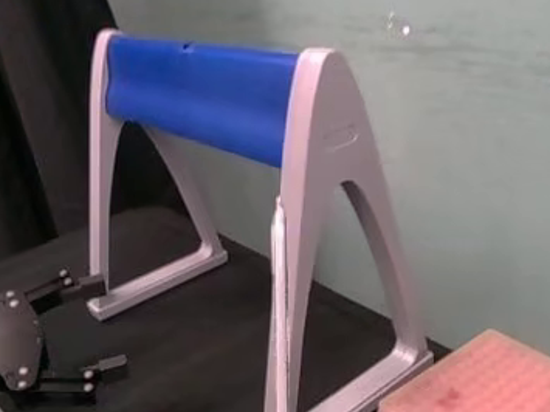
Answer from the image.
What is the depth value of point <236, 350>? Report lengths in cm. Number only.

54.9

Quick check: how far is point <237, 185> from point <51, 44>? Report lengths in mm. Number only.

458

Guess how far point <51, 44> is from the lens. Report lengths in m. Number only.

0.907

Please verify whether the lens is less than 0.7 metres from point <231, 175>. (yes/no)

No.

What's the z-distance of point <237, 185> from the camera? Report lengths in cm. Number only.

122.4

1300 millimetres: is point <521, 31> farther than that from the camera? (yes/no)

No.

